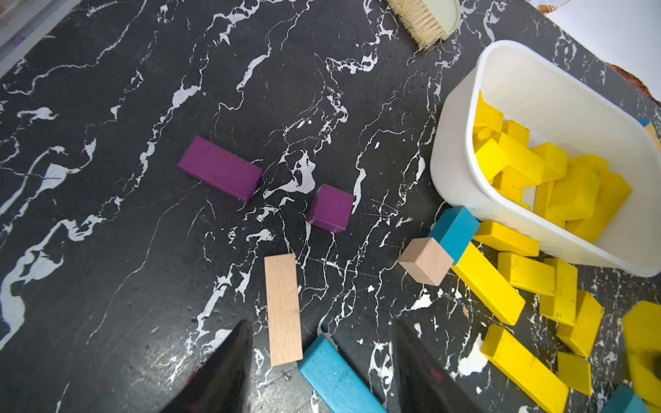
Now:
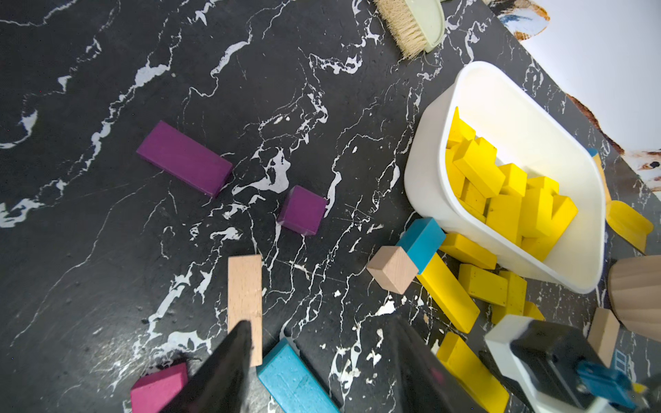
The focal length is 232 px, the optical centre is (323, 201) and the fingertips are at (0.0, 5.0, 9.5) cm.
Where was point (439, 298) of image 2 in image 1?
[478, 290]
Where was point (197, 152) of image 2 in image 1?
[230, 162]
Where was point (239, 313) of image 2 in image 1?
[278, 309]
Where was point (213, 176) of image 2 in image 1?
[246, 182]
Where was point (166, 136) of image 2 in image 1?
[202, 150]
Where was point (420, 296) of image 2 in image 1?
[457, 288]
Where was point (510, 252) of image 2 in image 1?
[554, 237]
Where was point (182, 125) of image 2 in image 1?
[215, 138]
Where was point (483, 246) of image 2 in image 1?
[523, 233]
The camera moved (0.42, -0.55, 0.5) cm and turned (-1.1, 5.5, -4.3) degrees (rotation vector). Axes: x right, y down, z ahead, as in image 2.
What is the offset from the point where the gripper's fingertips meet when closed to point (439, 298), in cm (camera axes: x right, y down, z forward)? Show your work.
Same point in image 1: (478, 290)
Lens distortion: small
Without the rotation = (478, 290) rotated by (1.1, -5.5, 4.3) degrees = (440, 290)
Disparity in y = 290 - 298 = -8 px, too small to triangulate
Depth ≈ 23.7 cm
Right of the camera ≈ 11.9 cm
Down from the camera ≈ 9.3 cm
From the fingertips = (right, down, depth) - fingertips = (11.9, 9.3, 23.7) - (0.0, 5.0, 9.5) = (11.9, 4.3, 14.2) cm
Would the fingertips close on that exact spot? no
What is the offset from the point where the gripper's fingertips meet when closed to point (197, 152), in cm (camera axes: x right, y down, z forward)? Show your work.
Same point in image 1: (230, 162)
Lens distortion: small
Without the rotation = (230, 162) rotated by (1.1, -5.5, 4.3) degrees = (206, 147)
Disparity in x = 206 - 197 = 9 px, too small to triangulate
Depth ≈ 17.6 cm
Right of the camera ≈ -9.6 cm
Down from the camera ≈ -3.5 cm
From the fingertips = (right, down, depth) - fingertips = (-9.6, -3.5, 17.6) - (0.0, 5.0, 9.5) = (-9.6, -8.5, 8.1) cm
Would the fingertips close on that exact spot? no
